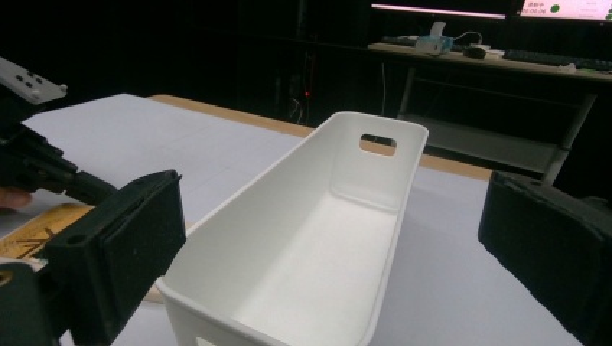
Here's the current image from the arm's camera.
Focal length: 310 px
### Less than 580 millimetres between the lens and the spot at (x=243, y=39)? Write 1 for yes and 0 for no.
0

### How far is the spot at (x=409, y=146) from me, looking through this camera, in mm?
About 333 millimetres from the camera.

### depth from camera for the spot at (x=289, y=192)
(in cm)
Somewhere near 26.0 centimetres.

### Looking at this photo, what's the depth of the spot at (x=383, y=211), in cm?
Depth: 34.7 centimetres.

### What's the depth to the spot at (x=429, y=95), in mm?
Depth: 1671 millimetres.

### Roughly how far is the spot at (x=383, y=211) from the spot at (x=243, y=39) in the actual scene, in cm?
It's about 125.5 centimetres.

